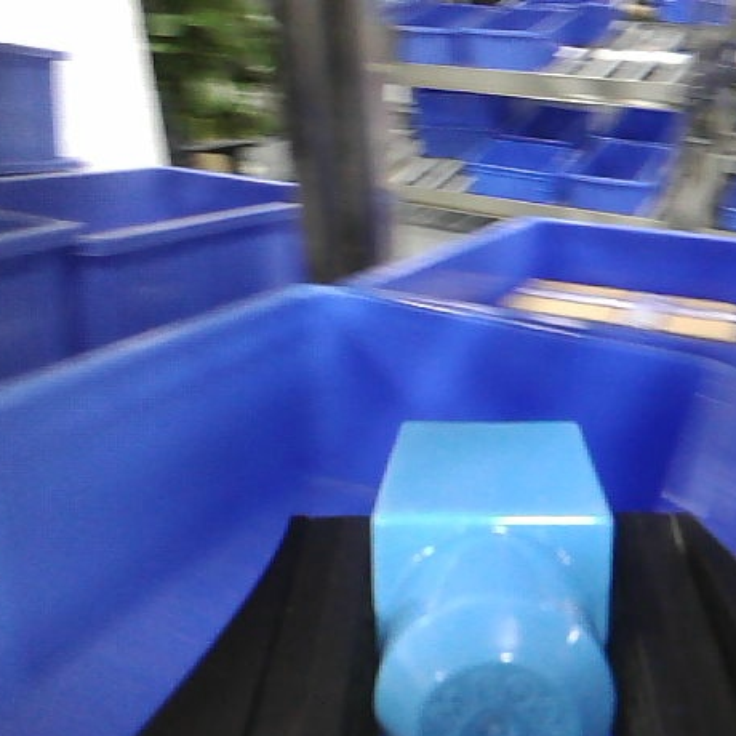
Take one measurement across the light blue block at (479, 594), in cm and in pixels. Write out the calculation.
True size ≈ 3.0 cm
Edge pixels: (373, 594), (610, 594)
Size in pixels = 610 − 373 = 237 px
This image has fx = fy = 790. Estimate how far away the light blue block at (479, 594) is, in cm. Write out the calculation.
Distance = focal length × true size / size in pixels = 790 × 3.0 / 237 = 10.0 cm
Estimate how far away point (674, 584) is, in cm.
9.7
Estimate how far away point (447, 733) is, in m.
0.089
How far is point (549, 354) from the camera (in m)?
0.529
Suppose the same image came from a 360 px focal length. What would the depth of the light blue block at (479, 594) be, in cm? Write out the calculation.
Distance = focal length × true size / size in pixels = 360 × 3.0 / 237 = 4.6 cm
